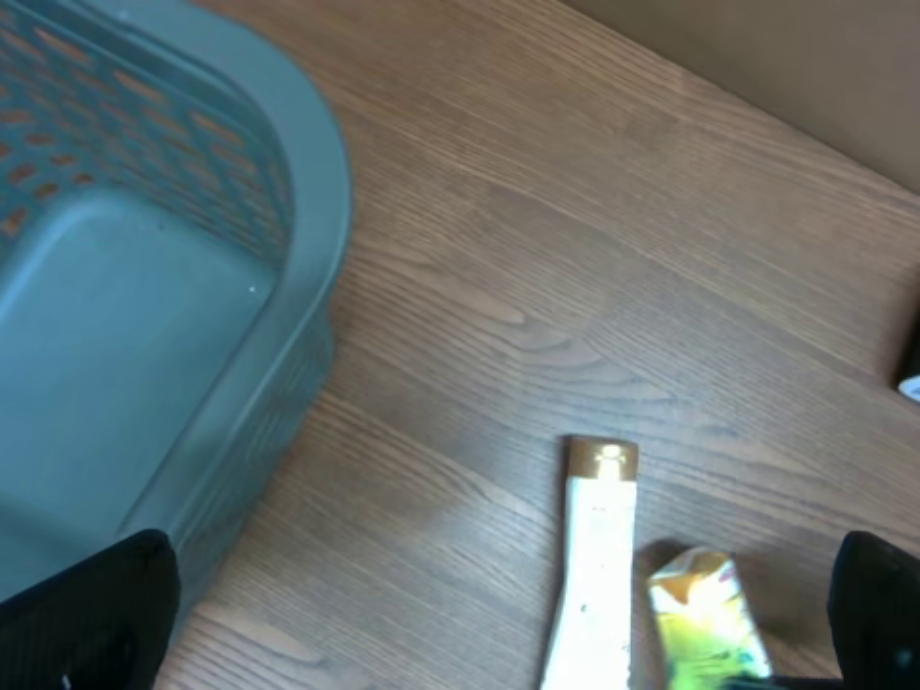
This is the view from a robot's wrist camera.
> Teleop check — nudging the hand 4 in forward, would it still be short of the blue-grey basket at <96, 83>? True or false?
true
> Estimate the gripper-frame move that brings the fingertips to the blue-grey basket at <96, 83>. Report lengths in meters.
left by 0.17 m, then up by 0.06 m, then forward by 0.22 m
